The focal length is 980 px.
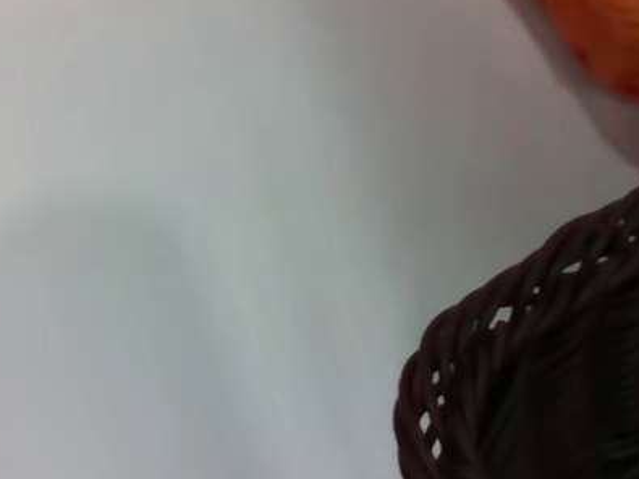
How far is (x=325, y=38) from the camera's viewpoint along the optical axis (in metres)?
0.35

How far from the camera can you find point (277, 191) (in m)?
0.33

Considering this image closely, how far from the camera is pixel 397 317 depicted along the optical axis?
32.1 centimetres

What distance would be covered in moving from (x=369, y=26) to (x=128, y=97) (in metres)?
0.09

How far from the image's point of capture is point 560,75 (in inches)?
13.49

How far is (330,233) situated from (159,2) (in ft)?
0.36

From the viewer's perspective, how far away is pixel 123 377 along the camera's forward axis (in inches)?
12.74

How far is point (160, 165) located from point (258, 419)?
93 millimetres

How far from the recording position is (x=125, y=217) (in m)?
0.33

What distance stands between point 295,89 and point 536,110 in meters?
0.08

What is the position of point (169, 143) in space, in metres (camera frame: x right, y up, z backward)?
(-0.052, 0.034, -0.340)

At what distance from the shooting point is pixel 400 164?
0.33 meters

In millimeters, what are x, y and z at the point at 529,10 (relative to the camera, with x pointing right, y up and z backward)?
(74, 81, -351)

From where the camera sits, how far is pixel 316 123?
0.34 m

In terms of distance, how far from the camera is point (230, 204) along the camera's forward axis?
0.33m

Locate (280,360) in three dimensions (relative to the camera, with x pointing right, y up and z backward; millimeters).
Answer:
(-13, -40, -321)

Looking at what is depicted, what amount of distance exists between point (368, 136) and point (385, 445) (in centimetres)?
10.4

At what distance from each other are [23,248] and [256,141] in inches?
3.46
